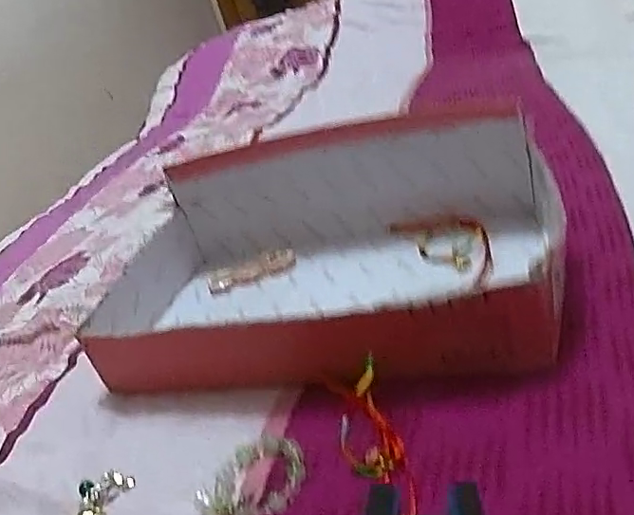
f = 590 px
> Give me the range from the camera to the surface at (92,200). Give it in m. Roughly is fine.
0.83 m
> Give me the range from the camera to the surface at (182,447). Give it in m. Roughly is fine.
0.29 m
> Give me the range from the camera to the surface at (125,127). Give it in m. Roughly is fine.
2.48 m
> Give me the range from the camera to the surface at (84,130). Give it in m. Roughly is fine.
2.24 m
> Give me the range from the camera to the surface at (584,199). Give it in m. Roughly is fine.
0.37 m
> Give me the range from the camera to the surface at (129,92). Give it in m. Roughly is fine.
2.52 m
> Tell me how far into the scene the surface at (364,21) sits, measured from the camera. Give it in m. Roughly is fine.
1.19 m
